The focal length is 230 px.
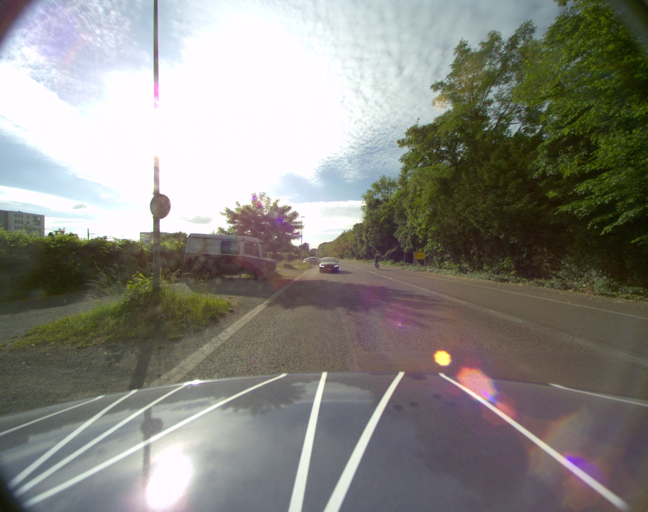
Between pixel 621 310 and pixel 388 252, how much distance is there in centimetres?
2892

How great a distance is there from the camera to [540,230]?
8.75m

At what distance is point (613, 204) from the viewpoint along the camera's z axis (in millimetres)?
6159

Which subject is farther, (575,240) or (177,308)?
(575,240)

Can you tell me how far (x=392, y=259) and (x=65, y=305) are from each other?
33.9m

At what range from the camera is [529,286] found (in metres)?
9.89

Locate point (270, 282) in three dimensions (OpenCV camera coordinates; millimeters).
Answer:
(-3325, 1449, 13805)

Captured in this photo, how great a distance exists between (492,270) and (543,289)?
362 cm

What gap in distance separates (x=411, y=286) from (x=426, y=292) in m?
1.85

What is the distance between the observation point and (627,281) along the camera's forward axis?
7366 millimetres

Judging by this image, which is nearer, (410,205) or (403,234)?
(410,205)

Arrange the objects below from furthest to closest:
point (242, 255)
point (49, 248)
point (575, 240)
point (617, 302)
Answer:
1. point (242, 255)
2. point (575, 240)
3. point (49, 248)
4. point (617, 302)

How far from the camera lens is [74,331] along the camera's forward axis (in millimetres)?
4146

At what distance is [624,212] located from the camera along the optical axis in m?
6.09

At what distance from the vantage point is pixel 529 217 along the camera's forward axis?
8.35 m

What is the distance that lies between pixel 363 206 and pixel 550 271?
49817mm

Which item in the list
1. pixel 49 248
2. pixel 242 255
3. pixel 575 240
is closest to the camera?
pixel 49 248

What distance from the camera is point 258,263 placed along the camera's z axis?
13460 millimetres

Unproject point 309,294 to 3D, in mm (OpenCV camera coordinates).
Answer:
(-687, 1596, 10165)

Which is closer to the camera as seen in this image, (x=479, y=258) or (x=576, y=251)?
(x=576, y=251)

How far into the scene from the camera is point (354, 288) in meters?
11.9

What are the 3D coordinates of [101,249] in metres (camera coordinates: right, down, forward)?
(-9.19, -0.36, 9.36)

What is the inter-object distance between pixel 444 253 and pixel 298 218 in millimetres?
12733
